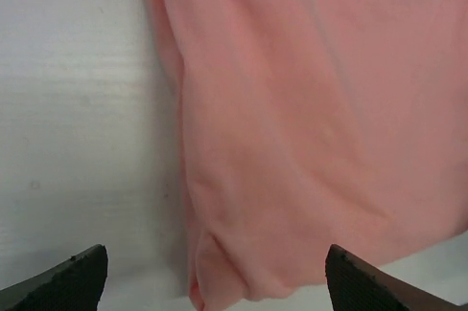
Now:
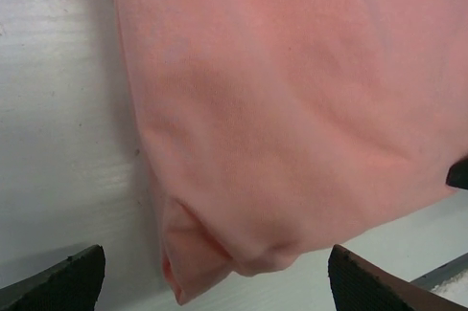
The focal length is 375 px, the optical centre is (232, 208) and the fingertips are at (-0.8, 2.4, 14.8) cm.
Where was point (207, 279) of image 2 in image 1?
[225, 300]
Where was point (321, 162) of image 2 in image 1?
[316, 214]
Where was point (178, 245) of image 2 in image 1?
[207, 268]
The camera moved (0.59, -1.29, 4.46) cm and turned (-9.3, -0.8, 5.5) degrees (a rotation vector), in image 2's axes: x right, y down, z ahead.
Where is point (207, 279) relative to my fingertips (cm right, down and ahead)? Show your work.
Match in image 1: (225, 300)
Lens distortion: small
Corrected for the turn = (225, 300) rotated by (9.3, 0.8, -5.5) degrees = (236, 237)
Parallax in y = 237 - 279 = -42 px
Pixels from centre = 237 - 208 = 29 px
Depth = (focal length * move down - pixels from centre * move ahead) / parallax = (375 * (-1.29) - 29 * 4.46) / (-42) = (-483.75 - 129.34) / (-42) = -613.09 / (-42) = 14.6 cm
Right of the camera = (x - centre x) * depth / focal length = (207 - 232) * 14.6 / 375 = -1.0 cm
Down from the camera = (y - centre y) * depth / focal length = (279 - 208) * 14.6 / 375 = 2.8 cm
Offset = (right, down, depth) - fingertips = (-1.0, 2.8, 14.6) - (-0.8, 2.4, 14.8) = (-0.2, 0.4, -0.2) cm
Between the fingers? yes
